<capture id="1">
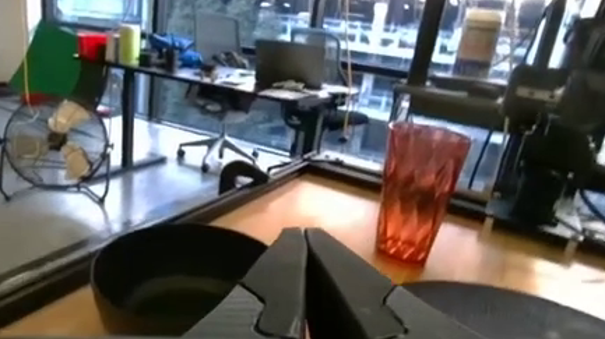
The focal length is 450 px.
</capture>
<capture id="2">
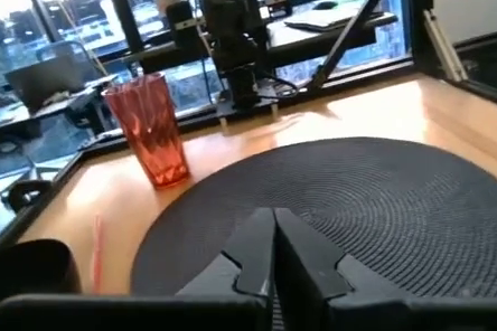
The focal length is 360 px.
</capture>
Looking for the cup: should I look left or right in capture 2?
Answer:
Left
